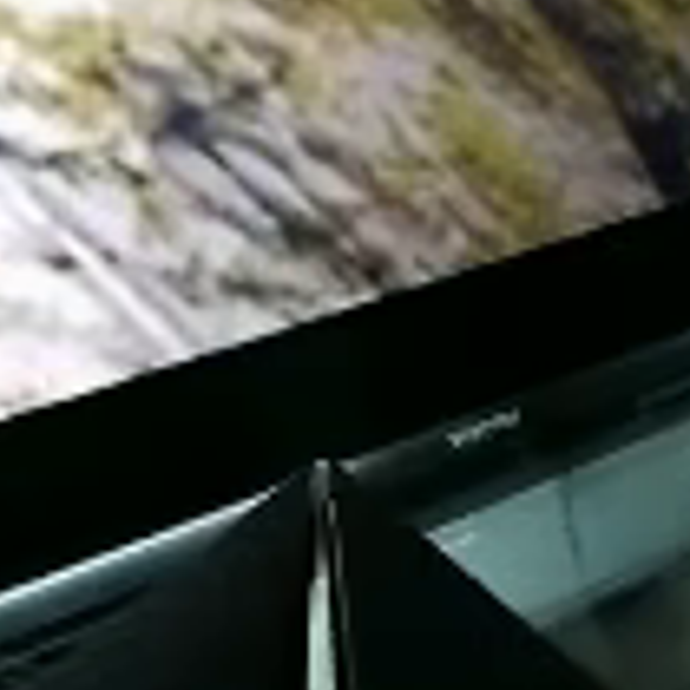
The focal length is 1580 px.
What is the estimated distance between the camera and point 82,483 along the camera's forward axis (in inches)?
17.15

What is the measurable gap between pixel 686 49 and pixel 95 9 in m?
0.220

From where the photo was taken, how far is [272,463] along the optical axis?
467mm

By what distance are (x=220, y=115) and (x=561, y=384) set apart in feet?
0.487

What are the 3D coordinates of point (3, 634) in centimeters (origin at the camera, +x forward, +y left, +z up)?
(41.8, 9.0, -7.6)

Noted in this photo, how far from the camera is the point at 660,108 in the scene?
544 mm

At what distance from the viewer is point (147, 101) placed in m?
0.445

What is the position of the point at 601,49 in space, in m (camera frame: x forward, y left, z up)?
(0.531, -0.086, 0.100)

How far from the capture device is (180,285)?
1.477ft

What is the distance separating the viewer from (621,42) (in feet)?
1.755

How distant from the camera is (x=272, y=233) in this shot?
1.528 ft

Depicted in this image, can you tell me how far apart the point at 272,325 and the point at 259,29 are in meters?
0.087

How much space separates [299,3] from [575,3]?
0.348 ft

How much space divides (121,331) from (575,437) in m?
0.163

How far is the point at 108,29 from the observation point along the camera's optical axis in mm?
439

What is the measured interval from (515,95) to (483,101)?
0.014 m

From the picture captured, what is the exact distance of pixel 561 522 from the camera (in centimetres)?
50.0

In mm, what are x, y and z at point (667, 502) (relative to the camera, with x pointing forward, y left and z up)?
(523, -106, -52)
